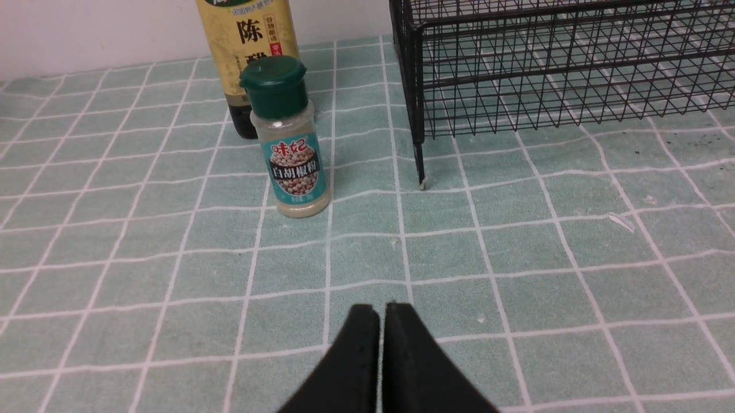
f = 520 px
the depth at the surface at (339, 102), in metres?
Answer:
About 0.468 metres
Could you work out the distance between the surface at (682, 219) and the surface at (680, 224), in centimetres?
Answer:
About 0.5 centimetres
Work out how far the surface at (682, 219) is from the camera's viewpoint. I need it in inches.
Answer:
About 12.7 inches
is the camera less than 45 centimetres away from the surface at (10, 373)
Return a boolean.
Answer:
True
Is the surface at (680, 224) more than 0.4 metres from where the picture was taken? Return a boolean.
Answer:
False
